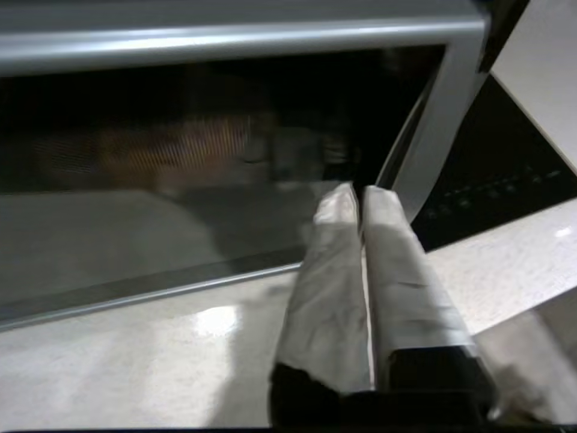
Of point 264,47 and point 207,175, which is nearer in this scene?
point 264,47

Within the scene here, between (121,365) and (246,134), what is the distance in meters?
0.267

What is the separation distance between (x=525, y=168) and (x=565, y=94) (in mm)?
205

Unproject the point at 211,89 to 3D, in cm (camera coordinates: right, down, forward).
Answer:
(-3.6, -5.9, 18.7)

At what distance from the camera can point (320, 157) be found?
257mm

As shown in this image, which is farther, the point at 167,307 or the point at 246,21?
the point at 167,307

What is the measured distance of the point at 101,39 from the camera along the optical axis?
15.7 centimetres

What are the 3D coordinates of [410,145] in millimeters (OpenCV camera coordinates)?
(77, -45, 244)

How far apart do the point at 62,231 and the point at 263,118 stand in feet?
0.497

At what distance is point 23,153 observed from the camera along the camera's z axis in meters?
0.199

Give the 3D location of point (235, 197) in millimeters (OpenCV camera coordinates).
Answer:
(-37, -13, 277)

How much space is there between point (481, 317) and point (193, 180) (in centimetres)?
33.3

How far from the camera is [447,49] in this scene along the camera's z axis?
19.0 cm

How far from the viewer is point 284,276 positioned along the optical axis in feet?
1.354

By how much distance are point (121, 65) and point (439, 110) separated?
16.6cm

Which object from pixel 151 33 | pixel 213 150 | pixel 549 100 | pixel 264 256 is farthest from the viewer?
pixel 549 100

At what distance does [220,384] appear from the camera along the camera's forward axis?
0.365 meters

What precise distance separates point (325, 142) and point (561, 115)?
20.25 inches

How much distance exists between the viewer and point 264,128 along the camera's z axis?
0.224 m

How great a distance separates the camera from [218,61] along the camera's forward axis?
6.81 inches

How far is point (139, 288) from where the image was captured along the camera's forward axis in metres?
0.366

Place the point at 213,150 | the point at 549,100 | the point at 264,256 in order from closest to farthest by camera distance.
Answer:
1. the point at 213,150
2. the point at 264,256
3. the point at 549,100

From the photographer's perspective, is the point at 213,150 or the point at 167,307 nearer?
the point at 213,150
